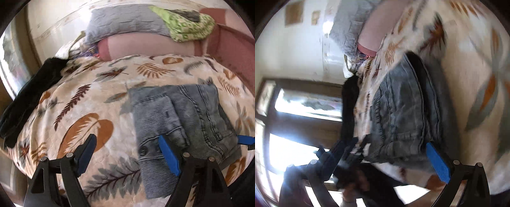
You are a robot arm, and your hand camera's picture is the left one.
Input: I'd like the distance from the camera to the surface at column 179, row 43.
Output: 48.9 centimeters
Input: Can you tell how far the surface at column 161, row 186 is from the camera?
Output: 8.6 centimeters
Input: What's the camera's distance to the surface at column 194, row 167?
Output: 5.1 centimeters
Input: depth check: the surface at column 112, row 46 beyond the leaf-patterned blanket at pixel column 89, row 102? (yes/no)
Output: yes
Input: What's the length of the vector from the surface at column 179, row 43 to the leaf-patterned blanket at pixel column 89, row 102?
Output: 66.8 centimeters
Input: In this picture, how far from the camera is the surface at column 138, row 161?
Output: 15.1 centimeters
